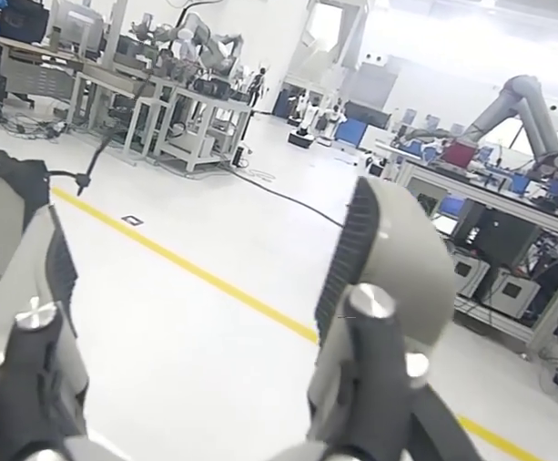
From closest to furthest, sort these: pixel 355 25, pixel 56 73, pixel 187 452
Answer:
pixel 187 452, pixel 56 73, pixel 355 25

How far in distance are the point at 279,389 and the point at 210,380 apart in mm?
309

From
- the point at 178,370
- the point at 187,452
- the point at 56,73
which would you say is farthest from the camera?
the point at 56,73

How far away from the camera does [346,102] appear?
7.42 meters

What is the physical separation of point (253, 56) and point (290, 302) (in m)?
5.52

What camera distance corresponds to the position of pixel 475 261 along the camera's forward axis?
312.9cm

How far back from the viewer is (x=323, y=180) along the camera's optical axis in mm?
6364

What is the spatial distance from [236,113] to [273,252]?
8.304 ft

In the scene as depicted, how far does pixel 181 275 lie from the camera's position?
2.26 metres

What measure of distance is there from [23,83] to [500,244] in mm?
4425

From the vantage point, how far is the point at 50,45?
3634mm

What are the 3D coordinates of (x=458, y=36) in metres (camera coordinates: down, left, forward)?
(-3.212, -2.827, 7.158)

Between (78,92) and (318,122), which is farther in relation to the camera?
(318,122)

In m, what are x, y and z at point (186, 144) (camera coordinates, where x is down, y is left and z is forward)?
(-0.895, 0.985, 4.042)

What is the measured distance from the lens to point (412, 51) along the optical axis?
23.989ft

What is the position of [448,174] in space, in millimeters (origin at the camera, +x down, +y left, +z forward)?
(-409, -1126, 3097)

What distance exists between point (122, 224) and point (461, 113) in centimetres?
665.7

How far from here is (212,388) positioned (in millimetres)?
1604

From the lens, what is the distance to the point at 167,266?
2273mm

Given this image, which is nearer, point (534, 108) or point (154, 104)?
point (534, 108)

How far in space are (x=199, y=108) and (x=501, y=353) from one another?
3313 millimetres

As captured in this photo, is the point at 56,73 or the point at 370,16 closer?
the point at 56,73

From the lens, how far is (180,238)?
267.0 cm
